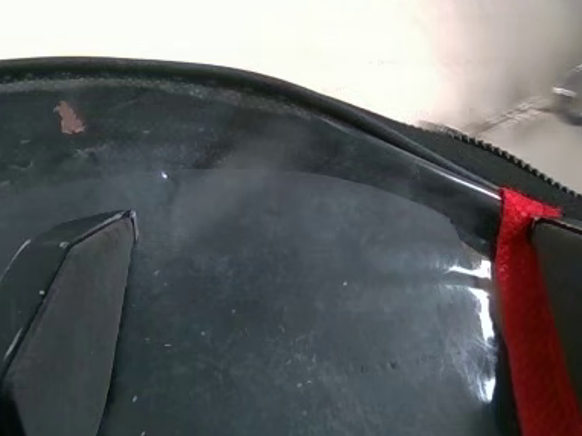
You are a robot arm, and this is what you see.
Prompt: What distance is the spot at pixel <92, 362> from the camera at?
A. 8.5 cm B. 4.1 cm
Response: A

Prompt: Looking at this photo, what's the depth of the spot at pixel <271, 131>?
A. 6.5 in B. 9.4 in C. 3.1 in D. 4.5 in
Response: D

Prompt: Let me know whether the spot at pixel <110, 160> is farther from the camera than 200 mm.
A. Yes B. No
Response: B

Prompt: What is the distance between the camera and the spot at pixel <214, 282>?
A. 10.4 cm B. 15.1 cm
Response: A

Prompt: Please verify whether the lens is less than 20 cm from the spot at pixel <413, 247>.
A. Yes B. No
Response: A

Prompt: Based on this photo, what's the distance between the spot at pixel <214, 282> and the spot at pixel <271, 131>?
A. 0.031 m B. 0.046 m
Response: A

